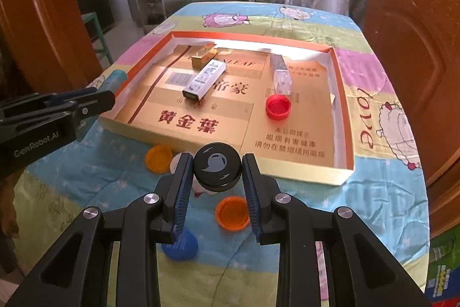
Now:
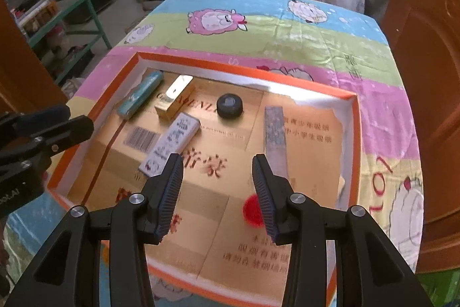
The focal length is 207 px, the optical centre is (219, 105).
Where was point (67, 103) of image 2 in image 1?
[103, 72]
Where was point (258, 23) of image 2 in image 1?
[258, 20]
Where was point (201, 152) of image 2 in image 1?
[229, 81]
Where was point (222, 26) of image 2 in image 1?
[231, 22]
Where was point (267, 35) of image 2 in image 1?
[266, 26]
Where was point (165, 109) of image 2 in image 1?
[200, 58]
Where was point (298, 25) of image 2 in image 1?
[288, 20]
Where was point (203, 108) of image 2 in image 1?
[226, 62]
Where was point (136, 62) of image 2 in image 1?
[170, 39]
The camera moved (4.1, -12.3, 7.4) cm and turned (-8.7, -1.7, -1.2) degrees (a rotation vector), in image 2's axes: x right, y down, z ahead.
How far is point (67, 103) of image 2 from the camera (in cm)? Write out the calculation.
In image 1: (103, 72)
Lens distortion: too large to triangulate
Depth: about 27.5 cm
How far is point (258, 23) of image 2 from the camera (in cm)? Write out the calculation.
In image 1: (258, 20)
Lens distortion: too large to triangulate
Depth: about 35.4 cm
